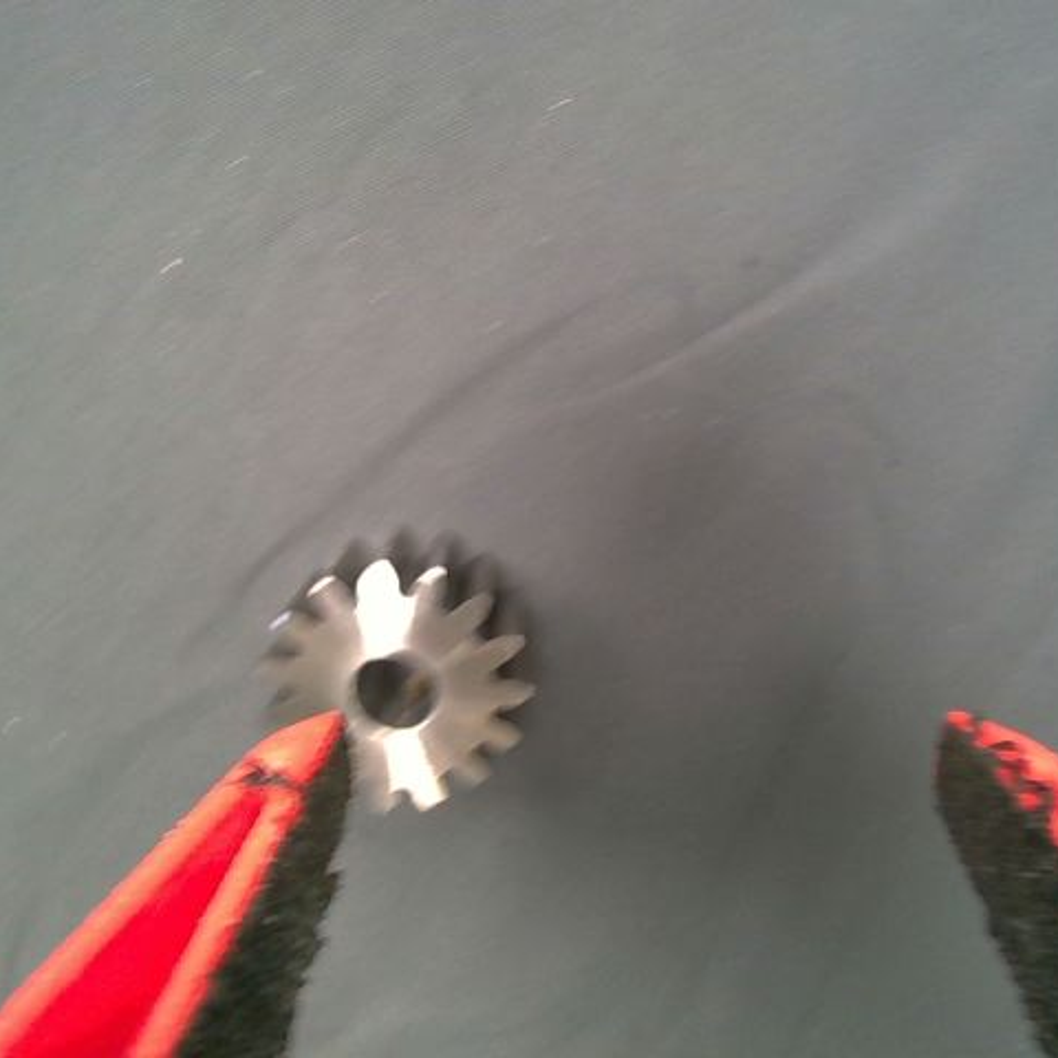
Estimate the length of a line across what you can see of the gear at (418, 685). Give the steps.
Physical span ≈ 4.8 cm
Endpoints: (325, 576), (488, 767)
Apparent span = √((488 - 325)² + (767 - 576)²) = 251 px
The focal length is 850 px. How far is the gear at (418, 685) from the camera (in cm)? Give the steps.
Depth = focal length × physical span / apparent span = 850 × 4.8 / 251 = 16.3 cm
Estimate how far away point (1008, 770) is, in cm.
7.9
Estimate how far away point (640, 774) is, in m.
0.196
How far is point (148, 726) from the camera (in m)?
0.186
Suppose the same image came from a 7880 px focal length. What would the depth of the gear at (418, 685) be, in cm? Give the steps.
Depth = focal length × physical span / apparent span = 7880 × 4.8 / 251 = 150.7 cm
